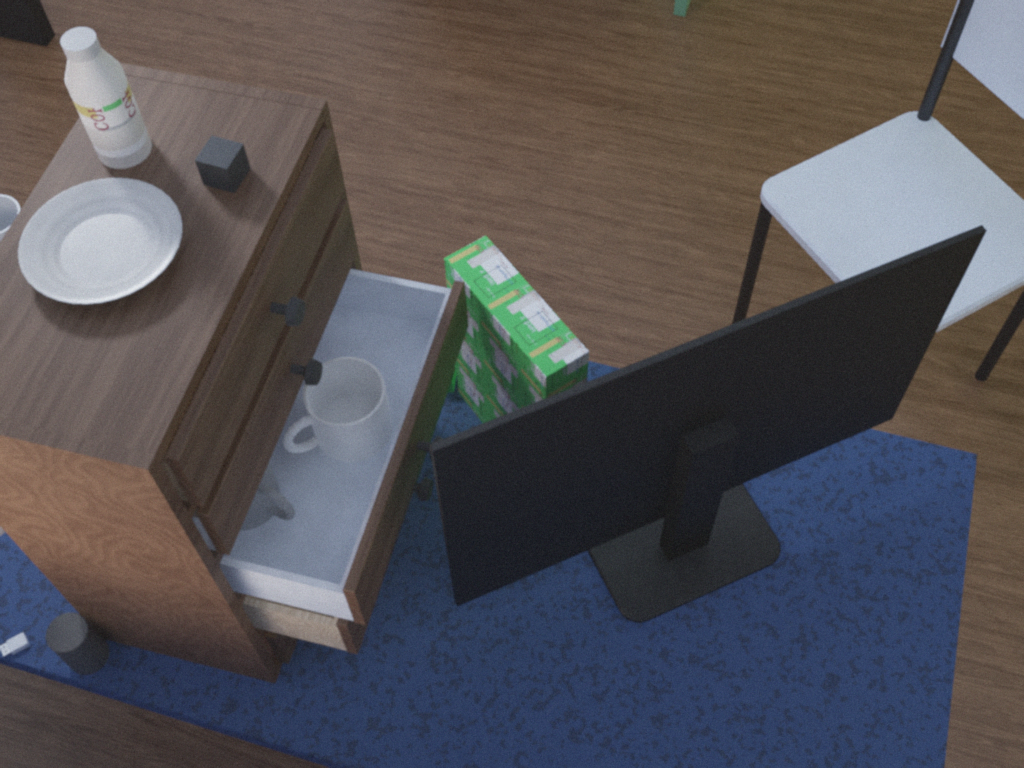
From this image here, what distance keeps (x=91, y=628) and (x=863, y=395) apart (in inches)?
36.49

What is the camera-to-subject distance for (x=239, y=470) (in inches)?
42.52

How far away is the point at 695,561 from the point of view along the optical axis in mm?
1426

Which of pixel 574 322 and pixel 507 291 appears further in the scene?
pixel 574 322

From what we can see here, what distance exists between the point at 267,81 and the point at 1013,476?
2.077 metres

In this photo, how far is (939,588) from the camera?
141.2 centimetres

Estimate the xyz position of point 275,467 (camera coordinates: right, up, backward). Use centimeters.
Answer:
(-25.7, -9.1, -126.6)

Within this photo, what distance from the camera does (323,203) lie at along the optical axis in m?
1.153

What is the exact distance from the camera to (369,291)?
1339 mm

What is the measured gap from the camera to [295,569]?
120.1 centimetres

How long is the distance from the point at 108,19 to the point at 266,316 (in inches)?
99.90

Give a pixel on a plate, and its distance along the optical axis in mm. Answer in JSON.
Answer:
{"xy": [100, 240], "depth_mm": 1041}

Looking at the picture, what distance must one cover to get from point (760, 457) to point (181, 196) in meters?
0.708

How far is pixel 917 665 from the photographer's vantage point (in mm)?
1361

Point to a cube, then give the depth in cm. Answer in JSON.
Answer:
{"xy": [223, 164], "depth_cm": 104.8}

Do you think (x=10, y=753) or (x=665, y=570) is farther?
(x=10, y=753)

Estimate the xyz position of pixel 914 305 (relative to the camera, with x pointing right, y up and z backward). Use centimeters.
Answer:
(41.7, 8.1, -120.6)

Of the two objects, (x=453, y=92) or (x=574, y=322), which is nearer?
(x=574, y=322)

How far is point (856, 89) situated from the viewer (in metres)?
3.038
